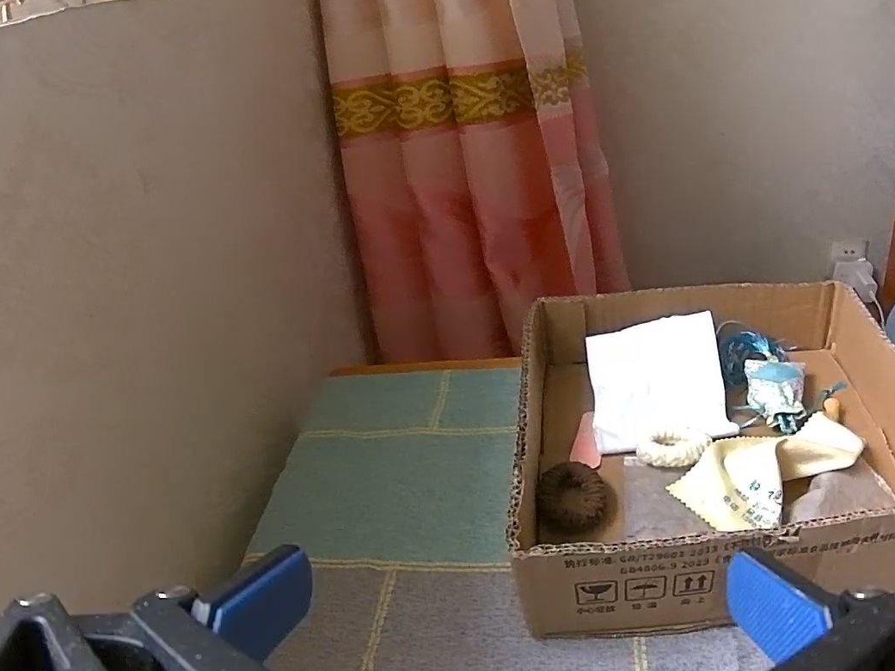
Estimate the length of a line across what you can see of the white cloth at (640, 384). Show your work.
Physical span: about 9.1 cm
Opposite edges: (593, 392), (721, 372)
Apparent span = sqrt((721 - 593)^2 + (392 - 372)^2) = 130 px
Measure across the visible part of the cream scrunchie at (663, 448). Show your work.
Physical span: about 4.2 cm
Opposite edges: (636, 449), (707, 449)
Apparent span = 707 - 636 = 71 px
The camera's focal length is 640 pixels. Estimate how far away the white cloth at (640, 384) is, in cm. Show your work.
Depth = focal length * physical span / apparent span = 640 * 9.1 / 130 = 44.8 cm
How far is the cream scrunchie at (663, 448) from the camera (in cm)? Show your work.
Depth = focal length * physical span / apparent span = 640 * 4.2 / 71 = 37.9 cm
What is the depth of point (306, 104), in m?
0.604
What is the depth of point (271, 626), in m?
0.110
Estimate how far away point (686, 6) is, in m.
0.915
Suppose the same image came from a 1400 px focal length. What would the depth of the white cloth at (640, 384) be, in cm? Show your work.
Depth = focal length * physical span / apparent span = 1400 * 9.1 / 130 = 98.0 cm
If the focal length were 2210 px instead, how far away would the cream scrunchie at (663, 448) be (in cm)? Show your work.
Depth = focal length * physical span / apparent span = 2210 * 4.2 / 71 = 130.7 cm
